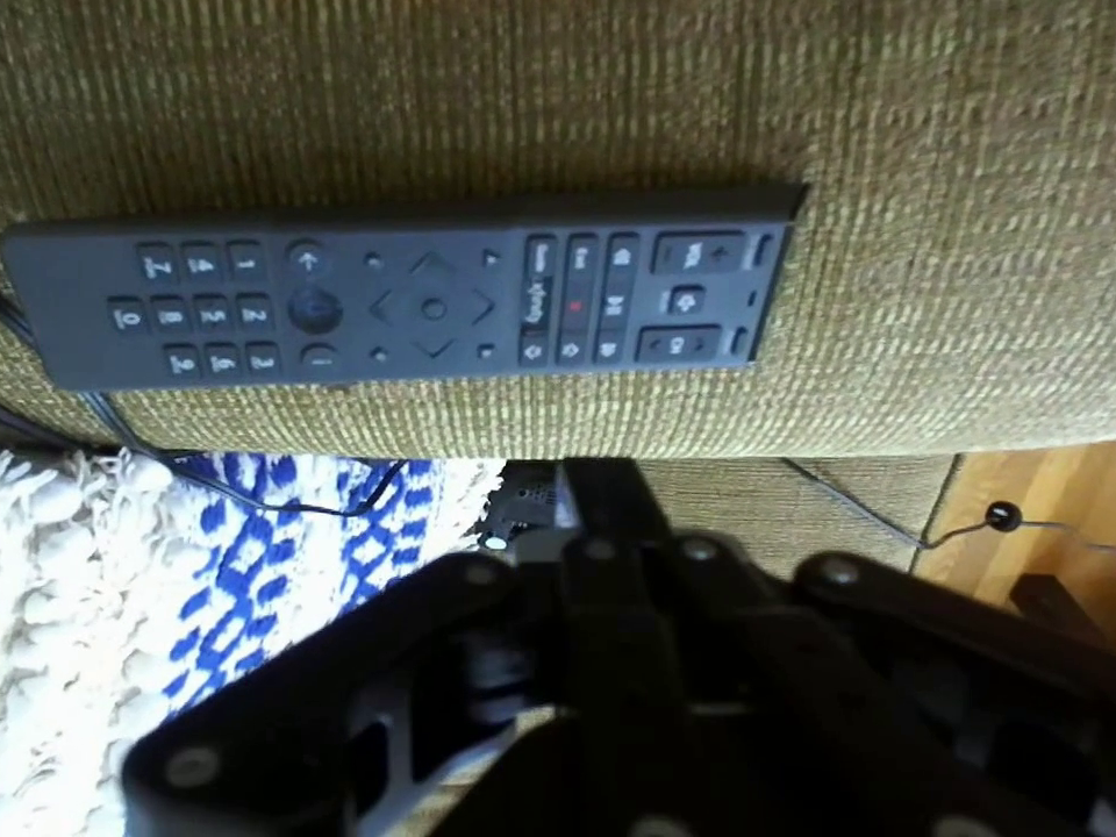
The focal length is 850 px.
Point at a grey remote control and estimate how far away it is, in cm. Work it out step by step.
Pixel: (573, 283)
Edges: (26, 310), (776, 274)
Size in the image = √((776 − 26)² + (310 − 274)²) = 751 px
Real size ≈ 16.9 cm
Depth = focal length × real size ÷ size in the image = 850 × 16.9 ÷ 751 = 19.1 cm
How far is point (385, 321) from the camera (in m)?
0.198
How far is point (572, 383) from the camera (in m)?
0.240
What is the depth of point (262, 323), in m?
0.195
